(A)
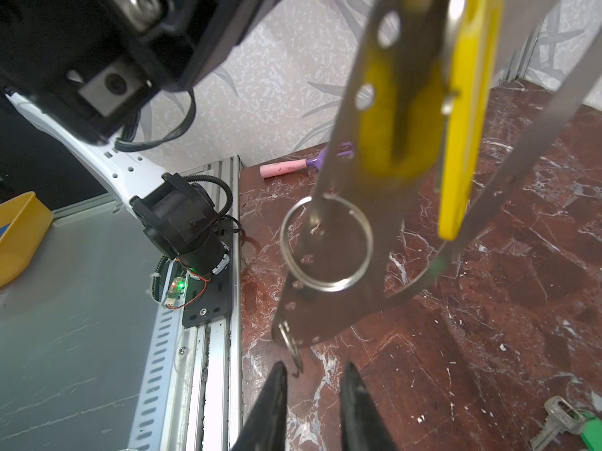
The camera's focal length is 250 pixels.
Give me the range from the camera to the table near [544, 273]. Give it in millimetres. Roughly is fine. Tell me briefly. Close to 297 mm.
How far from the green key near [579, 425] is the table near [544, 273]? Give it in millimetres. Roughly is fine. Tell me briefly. Around 149 mm.
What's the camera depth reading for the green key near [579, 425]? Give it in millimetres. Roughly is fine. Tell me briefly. 208 mm from the camera.
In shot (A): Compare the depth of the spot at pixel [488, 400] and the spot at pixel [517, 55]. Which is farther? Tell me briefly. Looks like the spot at pixel [517, 55].
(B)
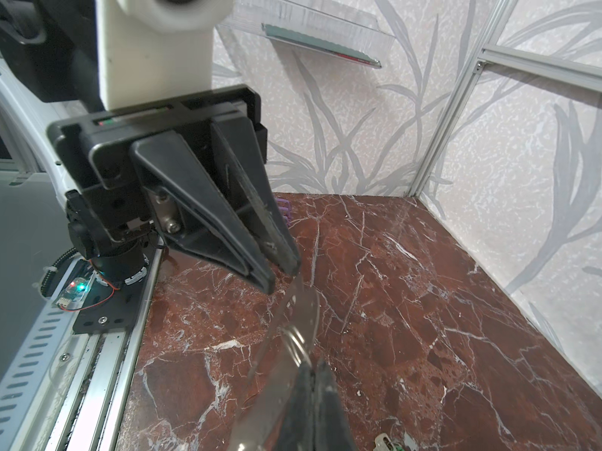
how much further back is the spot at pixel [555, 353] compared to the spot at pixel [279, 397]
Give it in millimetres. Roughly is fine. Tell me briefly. It's 124 mm farther away.
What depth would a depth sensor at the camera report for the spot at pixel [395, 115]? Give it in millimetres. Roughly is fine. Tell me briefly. About 707 mm.
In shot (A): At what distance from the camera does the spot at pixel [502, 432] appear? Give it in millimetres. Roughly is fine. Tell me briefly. The spot at pixel [502, 432] sits about 221 mm away.
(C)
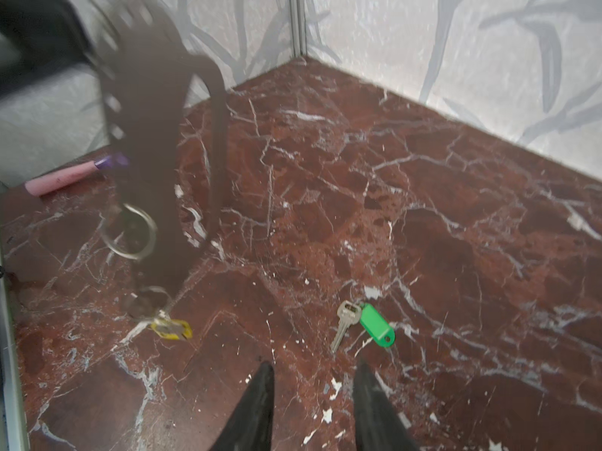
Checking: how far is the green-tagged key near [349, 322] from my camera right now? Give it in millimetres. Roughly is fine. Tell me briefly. 275 mm from the camera.
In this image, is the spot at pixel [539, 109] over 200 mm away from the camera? yep
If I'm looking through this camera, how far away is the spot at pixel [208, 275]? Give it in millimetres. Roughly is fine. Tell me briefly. I'd estimate 329 mm.
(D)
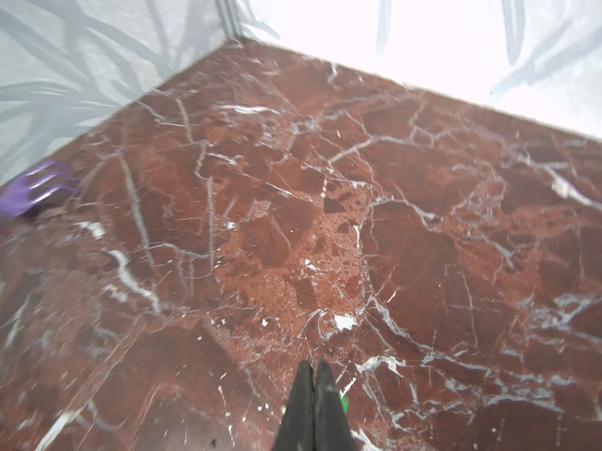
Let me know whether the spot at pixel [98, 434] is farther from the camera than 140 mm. yep
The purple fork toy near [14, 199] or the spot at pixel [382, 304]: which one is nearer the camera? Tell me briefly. The spot at pixel [382, 304], by the look of it.
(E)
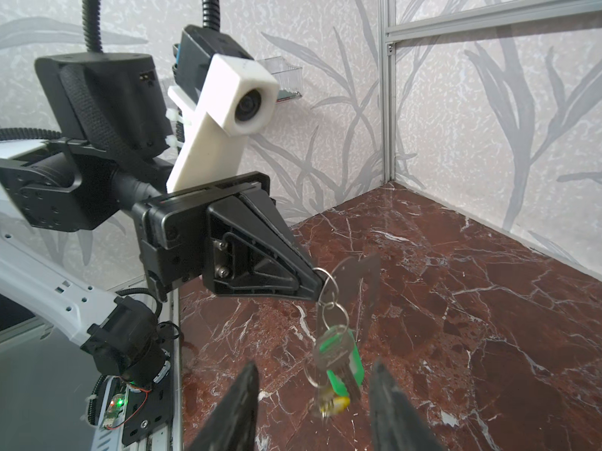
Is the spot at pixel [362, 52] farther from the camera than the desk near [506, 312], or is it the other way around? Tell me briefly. The more distant is the spot at pixel [362, 52].
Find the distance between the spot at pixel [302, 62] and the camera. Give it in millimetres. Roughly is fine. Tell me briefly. I'd say 653 mm.
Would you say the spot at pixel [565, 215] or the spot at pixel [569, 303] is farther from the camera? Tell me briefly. Looks like the spot at pixel [565, 215].
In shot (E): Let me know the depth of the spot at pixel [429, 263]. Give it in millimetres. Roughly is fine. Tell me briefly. Approximately 532 mm.
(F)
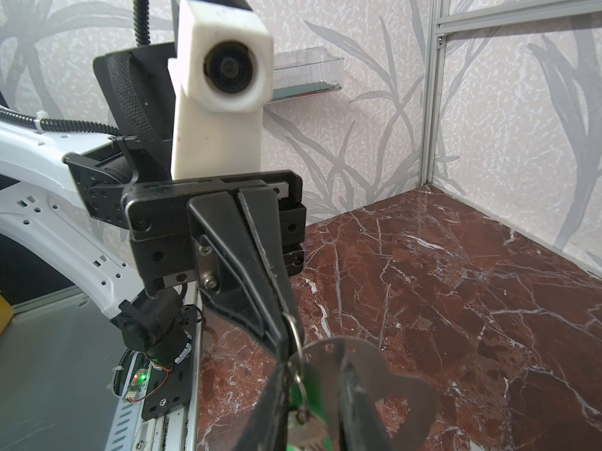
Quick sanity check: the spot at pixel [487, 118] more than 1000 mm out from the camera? nope
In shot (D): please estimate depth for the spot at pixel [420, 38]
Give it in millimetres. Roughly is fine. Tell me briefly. Maybe 406 mm.
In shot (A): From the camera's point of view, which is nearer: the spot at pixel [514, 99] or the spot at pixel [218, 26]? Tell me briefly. It's the spot at pixel [218, 26].
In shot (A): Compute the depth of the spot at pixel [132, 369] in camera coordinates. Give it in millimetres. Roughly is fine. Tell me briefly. Close to 348 mm.
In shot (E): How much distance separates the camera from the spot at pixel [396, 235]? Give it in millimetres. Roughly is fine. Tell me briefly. The camera is 625 mm from the spot at pixel [396, 235].
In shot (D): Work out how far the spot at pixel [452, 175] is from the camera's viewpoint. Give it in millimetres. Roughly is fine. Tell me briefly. Maybe 315 mm.
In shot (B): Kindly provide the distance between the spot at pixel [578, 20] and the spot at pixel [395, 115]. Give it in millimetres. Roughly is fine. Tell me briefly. That's roughly 362 mm.
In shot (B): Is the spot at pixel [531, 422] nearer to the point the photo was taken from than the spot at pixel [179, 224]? nope
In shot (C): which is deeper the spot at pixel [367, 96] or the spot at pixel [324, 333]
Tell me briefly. The spot at pixel [367, 96] is further.
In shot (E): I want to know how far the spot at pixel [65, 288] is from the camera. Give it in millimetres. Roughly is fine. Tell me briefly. Approximately 361 mm.
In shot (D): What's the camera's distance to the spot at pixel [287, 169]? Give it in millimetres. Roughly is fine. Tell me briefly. 358 mm from the camera.
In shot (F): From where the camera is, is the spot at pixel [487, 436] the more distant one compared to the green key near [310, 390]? yep
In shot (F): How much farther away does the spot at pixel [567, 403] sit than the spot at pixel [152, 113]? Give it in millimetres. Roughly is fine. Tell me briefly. Around 130 mm deeper.
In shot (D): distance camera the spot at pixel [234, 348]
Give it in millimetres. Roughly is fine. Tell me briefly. About 244 mm from the camera.
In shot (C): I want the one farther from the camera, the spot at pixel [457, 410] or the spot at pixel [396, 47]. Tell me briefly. The spot at pixel [396, 47] is the farther one.
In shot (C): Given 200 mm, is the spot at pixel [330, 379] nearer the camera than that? nope
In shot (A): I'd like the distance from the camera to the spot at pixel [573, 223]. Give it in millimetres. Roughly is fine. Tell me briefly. About 329 mm from the camera.
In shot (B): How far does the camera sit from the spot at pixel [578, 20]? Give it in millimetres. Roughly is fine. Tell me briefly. Roughly 464 mm from the viewpoint.
